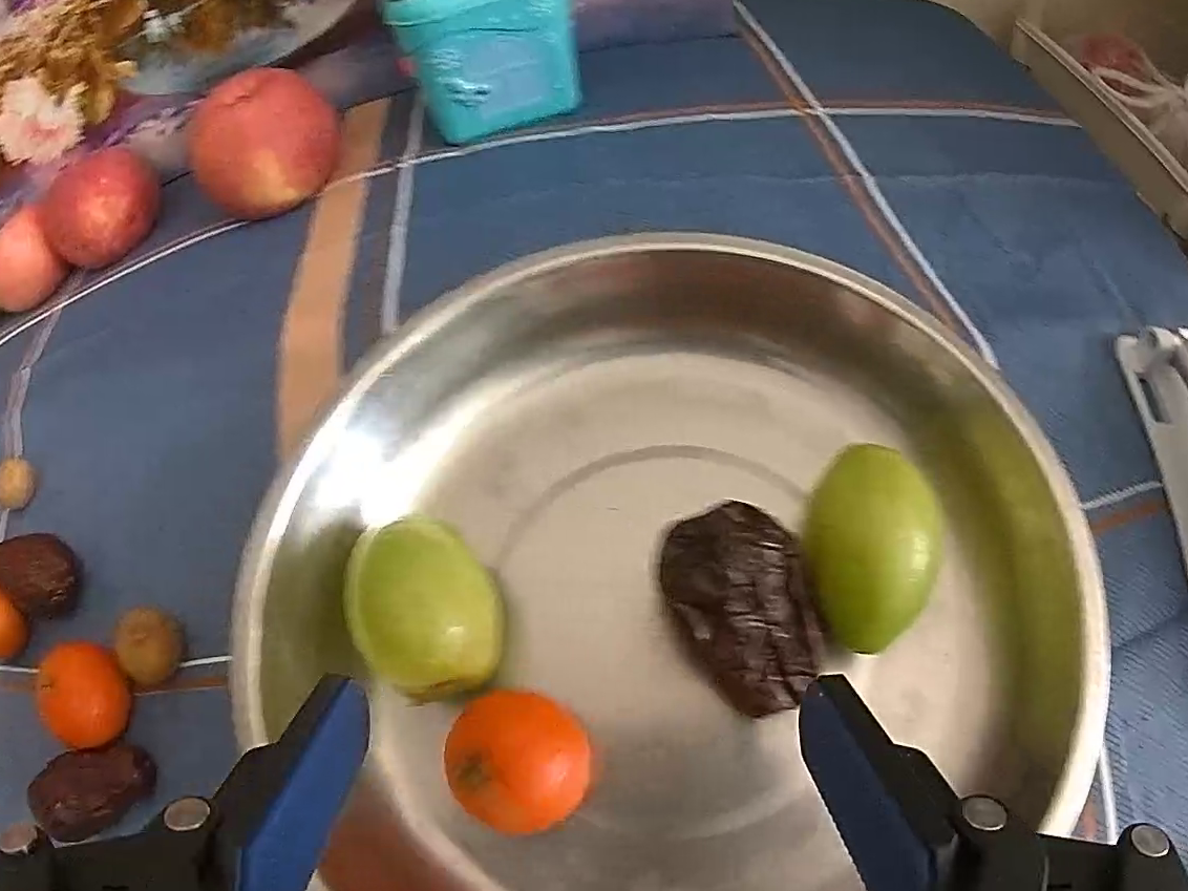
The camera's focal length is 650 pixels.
2 cm wide hole, the wrinkled dark date @ x=730, y=569 pass or not Answer: No.
For this photo, is the wrinkled dark date @ x=730, y=569 or the small brown fruit @ x=148, y=635 closer to the camera? Answer: It's the wrinkled dark date.
How far is the orange @ x=84, y=697 from the wrinkled dark date @ x=730, y=569? Answer: I get 20.7 cm.
What's the as-the-crow-flies distance from the small brown fruit @ x=148, y=635 to the steel plate @ x=573, y=403? Answer: The distance is about 16.0 cm.
what depth is the orange @ x=84, y=697 at Answer: Estimated at 16.2 cm.
